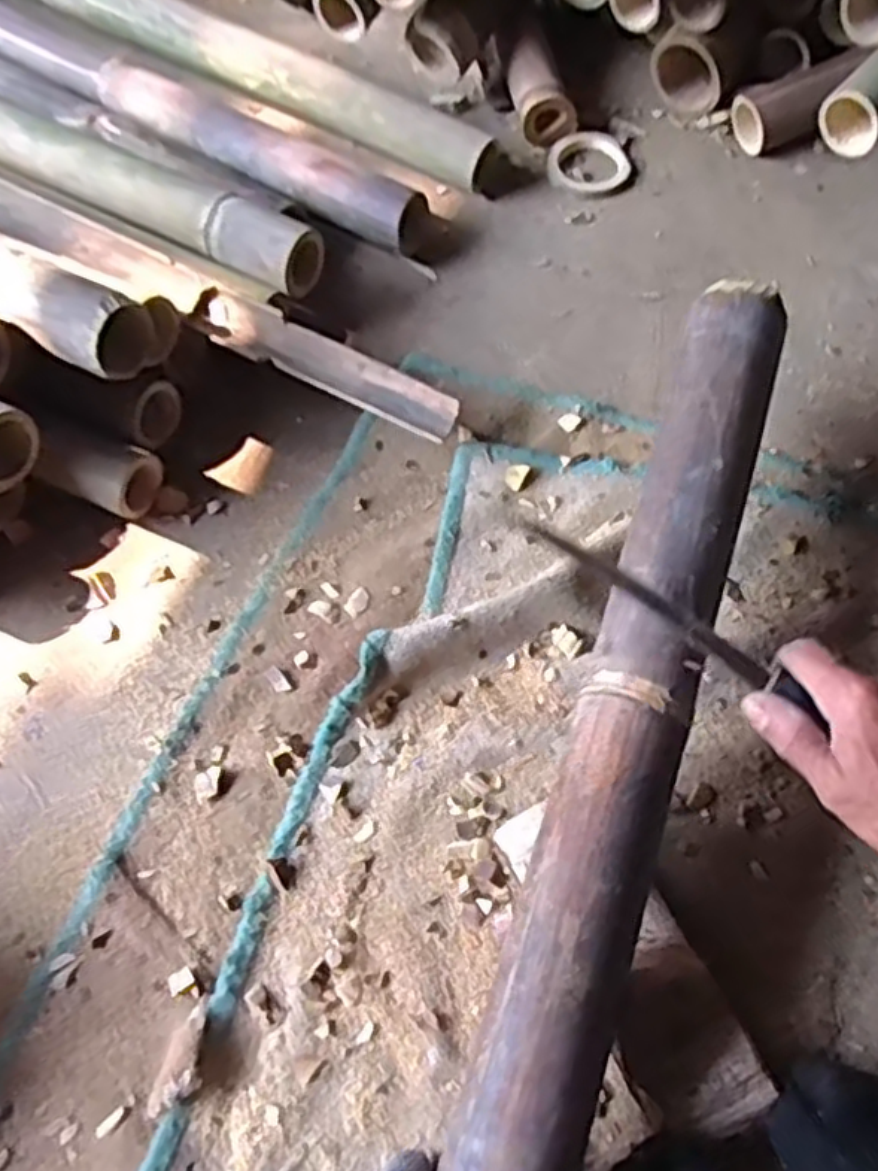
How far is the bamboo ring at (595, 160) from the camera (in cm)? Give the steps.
Endpoints: (544, 163), (633, 163)
Physical span ≈ 8.4 cm
Span in pixels = 633 - 544 = 89 px
Focal length ≈ 910 px
Depth = focal length * physical span / span in pixels = 910 * 8.4 / 89 = 85.9 cm
